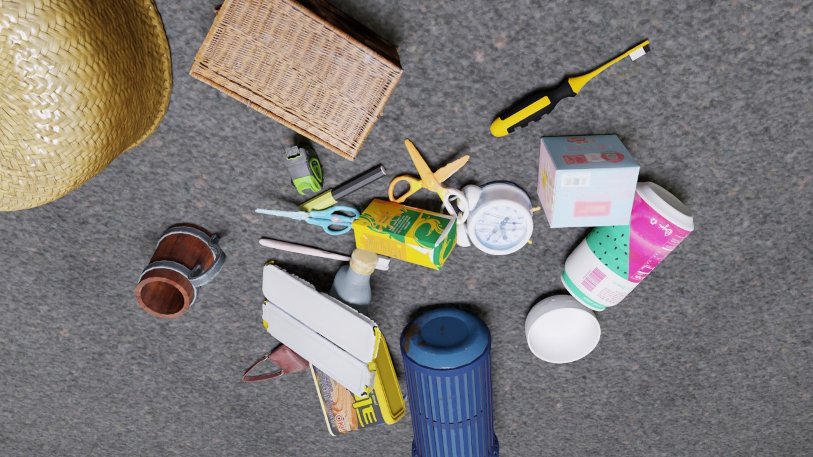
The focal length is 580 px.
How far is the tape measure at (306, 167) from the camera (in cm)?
70.9
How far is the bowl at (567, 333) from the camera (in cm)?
84.6
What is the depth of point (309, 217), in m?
0.746
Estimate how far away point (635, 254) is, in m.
0.706
